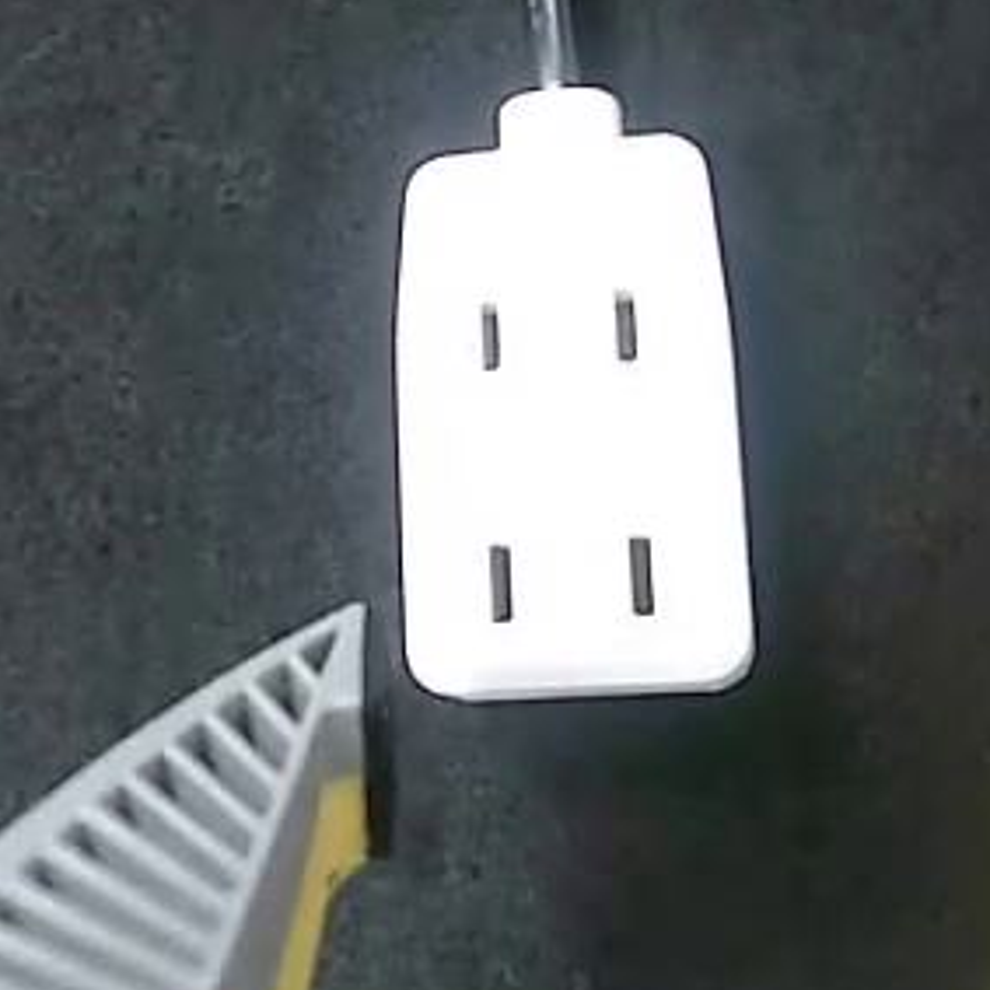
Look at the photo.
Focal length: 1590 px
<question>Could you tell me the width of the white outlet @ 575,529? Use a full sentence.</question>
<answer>From the image, the width of the white outlet @ 575,529 is estimated at 2.8 centimetres.</answer>
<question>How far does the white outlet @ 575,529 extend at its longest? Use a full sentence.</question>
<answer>The actual length of the white outlet @ 575,529 is close to 5.6 centimetres.</answer>
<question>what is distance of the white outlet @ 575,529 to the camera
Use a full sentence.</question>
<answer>The white outlet @ 575,529 is at a depth of 13.3 centimetres.</answer>
